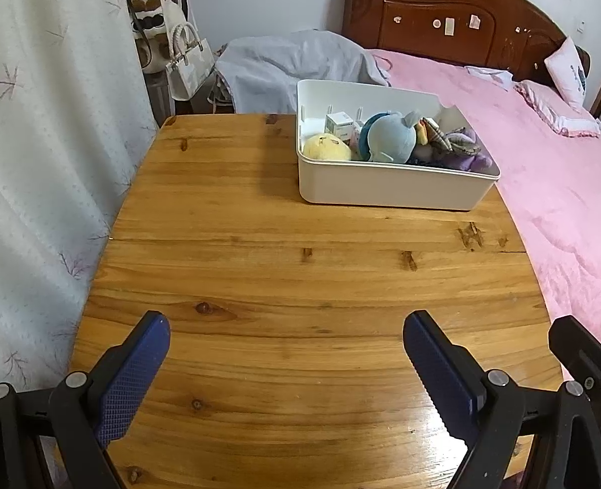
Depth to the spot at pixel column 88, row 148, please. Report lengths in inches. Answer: 19.0
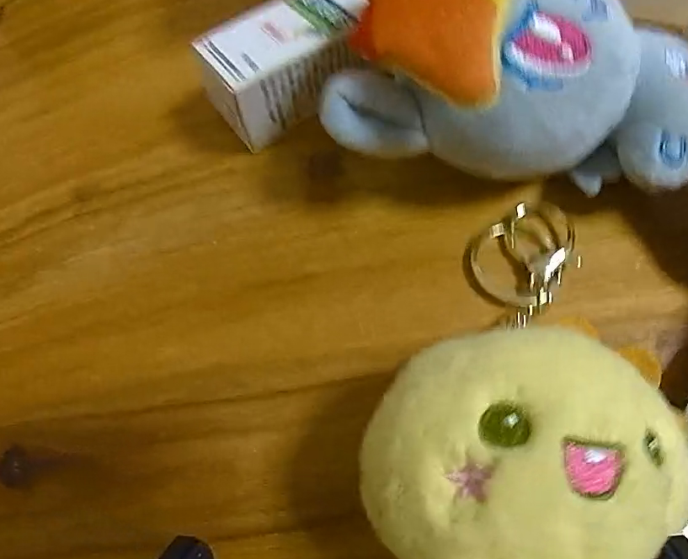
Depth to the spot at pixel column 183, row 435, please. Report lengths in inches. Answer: 5.7
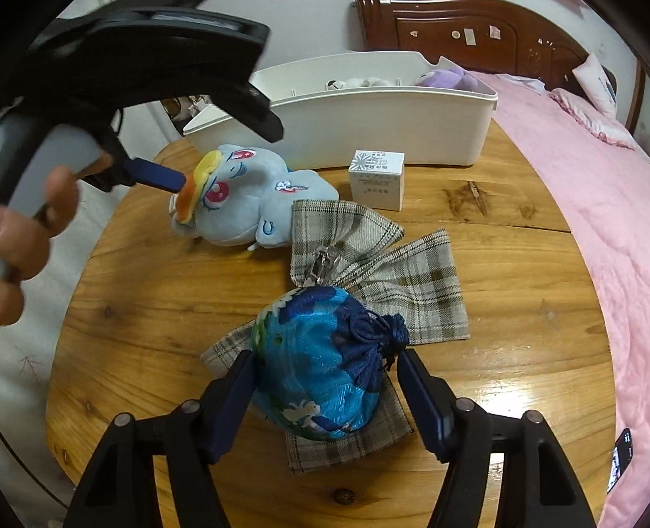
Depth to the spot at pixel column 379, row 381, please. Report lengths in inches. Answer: 4.4
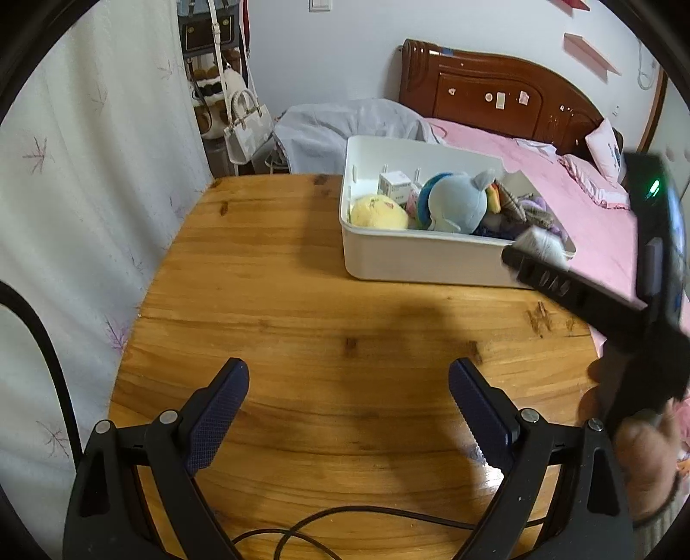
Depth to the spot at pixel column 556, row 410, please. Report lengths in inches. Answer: 8.4
